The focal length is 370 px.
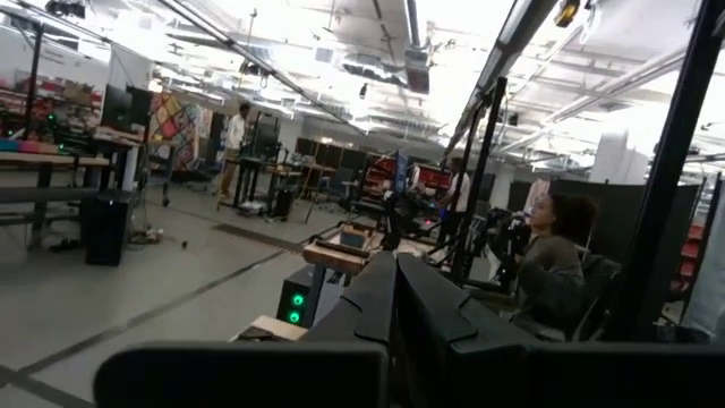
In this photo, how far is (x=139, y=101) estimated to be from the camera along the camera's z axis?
4.32m

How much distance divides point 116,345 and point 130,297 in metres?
0.68

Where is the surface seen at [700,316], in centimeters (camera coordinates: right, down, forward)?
(210.8, 68.9, 227.8)

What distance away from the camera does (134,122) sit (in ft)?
14.07

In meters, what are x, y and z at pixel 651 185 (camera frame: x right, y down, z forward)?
(0.519, -0.039, 0.656)

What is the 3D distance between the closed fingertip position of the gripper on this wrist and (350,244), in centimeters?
211.8

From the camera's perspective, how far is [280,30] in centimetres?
528.8

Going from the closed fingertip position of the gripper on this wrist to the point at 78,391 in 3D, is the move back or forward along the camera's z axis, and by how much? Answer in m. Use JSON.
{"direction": "forward", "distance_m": 1.610}

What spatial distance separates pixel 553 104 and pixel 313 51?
361.5cm

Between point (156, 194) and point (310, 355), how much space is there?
6933mm

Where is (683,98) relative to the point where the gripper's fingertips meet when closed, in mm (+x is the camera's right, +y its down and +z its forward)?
(545, -209, 522)

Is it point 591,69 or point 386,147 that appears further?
point 386,147

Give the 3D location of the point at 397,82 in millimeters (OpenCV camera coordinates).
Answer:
(489, -1899, 5578)

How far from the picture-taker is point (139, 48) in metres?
5.38

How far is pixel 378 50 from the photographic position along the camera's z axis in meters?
5.35

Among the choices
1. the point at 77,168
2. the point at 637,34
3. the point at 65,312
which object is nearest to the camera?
the point at 65,312

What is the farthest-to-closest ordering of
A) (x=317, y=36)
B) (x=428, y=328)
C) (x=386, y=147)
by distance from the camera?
(x=386, y=147) > (x=317, y=36) > (x=428, y=328)

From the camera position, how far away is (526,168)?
5424 millimetres

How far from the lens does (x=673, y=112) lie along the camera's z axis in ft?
2.10

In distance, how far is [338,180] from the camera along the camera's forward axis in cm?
605.5

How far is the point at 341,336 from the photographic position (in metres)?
0.06

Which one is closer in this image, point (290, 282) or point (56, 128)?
point (290, 282)

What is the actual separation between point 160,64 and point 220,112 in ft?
3.69

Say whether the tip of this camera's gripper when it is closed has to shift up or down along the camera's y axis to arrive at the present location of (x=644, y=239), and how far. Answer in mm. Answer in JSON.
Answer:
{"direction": "down", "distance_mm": 41}

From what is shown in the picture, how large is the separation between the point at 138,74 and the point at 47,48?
1.03m

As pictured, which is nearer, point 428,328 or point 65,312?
point 428,328

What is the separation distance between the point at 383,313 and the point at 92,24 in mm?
6749
